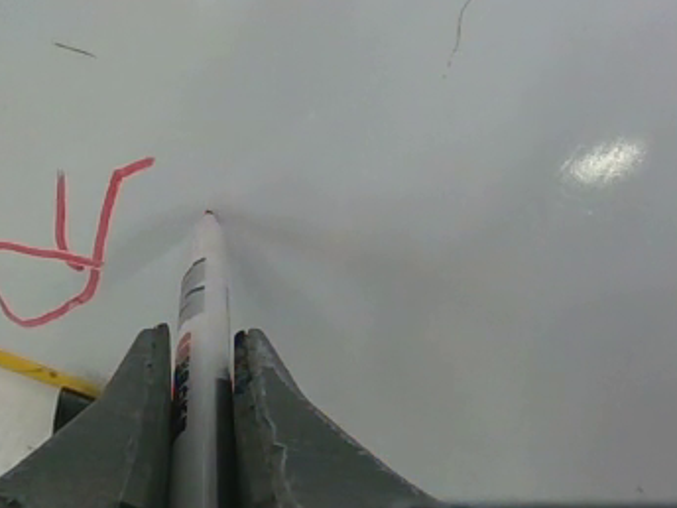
What's the camera depth reading for the surface at (508, 457), in cm? Digits only. 25.2
What's the camera depth reading for the surface at (559, 65), in cm? Digits only. 20.5
What's the camera depth reading for the surface at (317, 93), in cm? Digits only. 21.5
What's the camera depth reading for the surface at (270, 249), in cm? Digits only. 23.7
What's the camera depth reading for the surface at (213, 42), in cm? Digits only. 21.3
What's the camera depth reading for the surface at (0, 442), in cm? Digits only. 26.7
Give the depth of the surface at (319, 93) relative to the camera. Report lengths in cm. Digits only. 21.5
